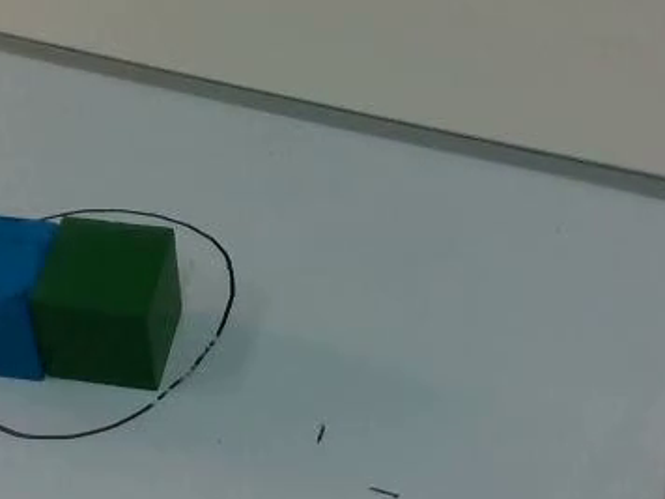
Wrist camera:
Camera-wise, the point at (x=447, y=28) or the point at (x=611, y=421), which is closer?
It looks like the point at (x=611, y=421) is nearer.
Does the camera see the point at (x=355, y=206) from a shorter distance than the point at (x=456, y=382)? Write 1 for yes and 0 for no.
0
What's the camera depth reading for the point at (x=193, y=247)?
Estimated at 531 mm.
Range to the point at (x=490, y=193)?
It's roughly 566 mm from the lens.
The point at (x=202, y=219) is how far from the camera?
545 mm or so.
